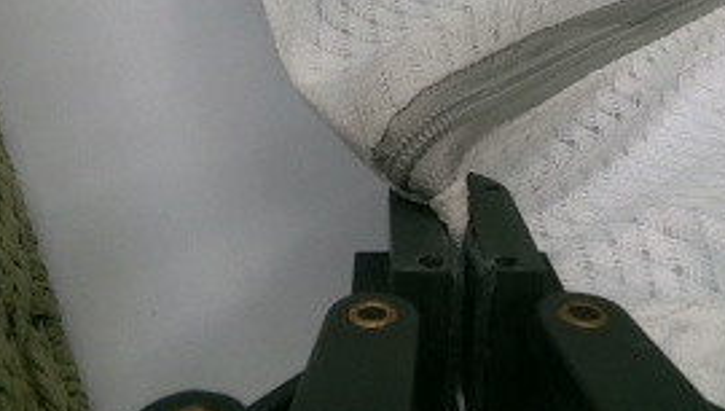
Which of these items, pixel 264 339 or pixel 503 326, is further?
pixel 264 339

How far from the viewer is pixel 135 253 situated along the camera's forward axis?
0.420 ft

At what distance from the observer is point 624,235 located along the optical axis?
0.100 metres

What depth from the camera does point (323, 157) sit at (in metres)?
0.138

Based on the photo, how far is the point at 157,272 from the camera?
126 mm

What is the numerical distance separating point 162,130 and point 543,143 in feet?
0.299

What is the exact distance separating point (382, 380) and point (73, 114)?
124 mm

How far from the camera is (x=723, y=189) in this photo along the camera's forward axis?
0.350ft

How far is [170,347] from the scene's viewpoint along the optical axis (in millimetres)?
117

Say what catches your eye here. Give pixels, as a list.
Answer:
- zipper (621, 28)

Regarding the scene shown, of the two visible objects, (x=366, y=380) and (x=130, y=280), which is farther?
(x=130, y=280)

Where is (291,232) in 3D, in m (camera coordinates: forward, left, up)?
(0.128, 0.015, -0.006)

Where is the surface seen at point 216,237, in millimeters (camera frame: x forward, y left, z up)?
(129, 32, -7)

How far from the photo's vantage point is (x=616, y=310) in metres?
0.070

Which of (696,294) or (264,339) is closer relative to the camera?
(696,294)

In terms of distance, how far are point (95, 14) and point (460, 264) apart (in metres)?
0.140

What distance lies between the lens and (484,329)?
7.7 cm

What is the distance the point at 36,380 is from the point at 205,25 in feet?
0.342
